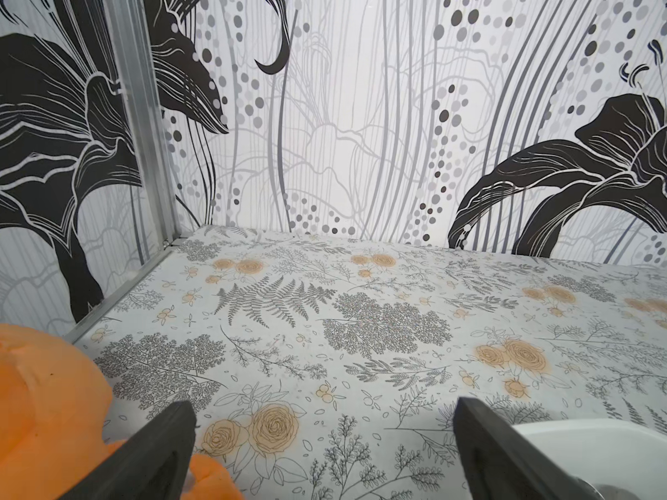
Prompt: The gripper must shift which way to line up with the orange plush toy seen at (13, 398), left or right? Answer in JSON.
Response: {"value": "left"}

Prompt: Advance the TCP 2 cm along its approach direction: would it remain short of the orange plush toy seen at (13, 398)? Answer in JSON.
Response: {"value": true}

